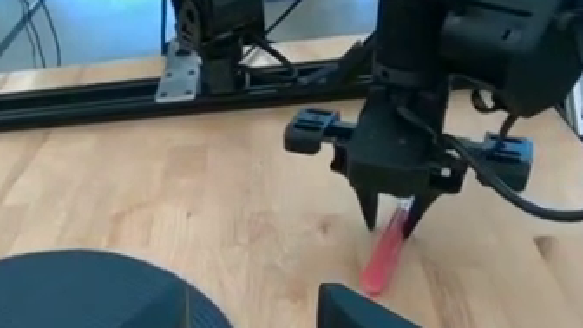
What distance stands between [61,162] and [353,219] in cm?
33.1

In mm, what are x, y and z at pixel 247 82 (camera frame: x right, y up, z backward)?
(-55, 99, -693)

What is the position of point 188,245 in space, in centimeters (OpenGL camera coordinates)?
(-9.2, -7.2, -49.0)

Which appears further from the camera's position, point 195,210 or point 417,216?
point 195,210

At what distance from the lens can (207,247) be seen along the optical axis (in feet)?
1.598

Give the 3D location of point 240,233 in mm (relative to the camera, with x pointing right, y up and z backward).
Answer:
(-46, -62, -500)

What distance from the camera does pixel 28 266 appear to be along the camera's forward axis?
468 millimetres

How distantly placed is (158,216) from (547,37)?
0.342 metres

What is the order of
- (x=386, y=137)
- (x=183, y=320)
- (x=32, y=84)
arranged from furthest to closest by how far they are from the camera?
1. (x=32, y=84)
2. (x=386, y=137)
3. (x=183, y=320)

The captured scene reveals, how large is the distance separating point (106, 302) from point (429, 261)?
26.1cm

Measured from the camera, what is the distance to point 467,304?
16.87 inches

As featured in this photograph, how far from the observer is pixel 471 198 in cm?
52.6

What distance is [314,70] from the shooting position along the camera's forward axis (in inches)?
27.82

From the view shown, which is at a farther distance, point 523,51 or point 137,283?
point 137,283

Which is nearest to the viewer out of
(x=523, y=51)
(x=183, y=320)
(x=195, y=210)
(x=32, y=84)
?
(x=183, y=320)

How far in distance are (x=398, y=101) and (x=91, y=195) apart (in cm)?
31.9

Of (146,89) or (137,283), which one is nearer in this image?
(137,283)

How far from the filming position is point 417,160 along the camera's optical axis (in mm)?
410

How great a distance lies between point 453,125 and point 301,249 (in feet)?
0.789

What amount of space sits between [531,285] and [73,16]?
3.309 meters

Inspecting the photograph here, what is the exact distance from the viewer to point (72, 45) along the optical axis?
291.1 cm

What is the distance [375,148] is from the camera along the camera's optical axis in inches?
16.40

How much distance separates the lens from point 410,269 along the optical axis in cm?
45.9
